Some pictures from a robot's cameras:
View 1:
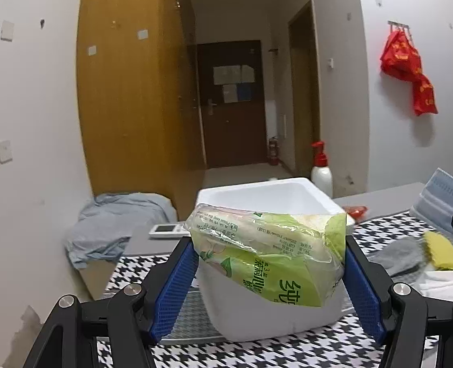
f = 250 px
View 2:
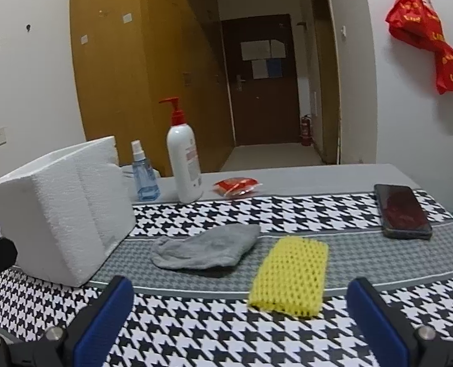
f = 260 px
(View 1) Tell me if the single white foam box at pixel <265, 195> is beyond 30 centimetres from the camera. yes
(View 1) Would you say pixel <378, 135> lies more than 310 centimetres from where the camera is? no
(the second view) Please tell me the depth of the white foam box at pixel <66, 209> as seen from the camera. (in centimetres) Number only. 26.9
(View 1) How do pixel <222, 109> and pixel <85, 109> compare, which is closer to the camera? pixel <85, 109>
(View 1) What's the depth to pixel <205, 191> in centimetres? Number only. 39.3
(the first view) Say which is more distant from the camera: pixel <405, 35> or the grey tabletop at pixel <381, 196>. pixel <405, 35>
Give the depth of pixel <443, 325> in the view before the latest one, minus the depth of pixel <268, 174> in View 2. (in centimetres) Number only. -52.7
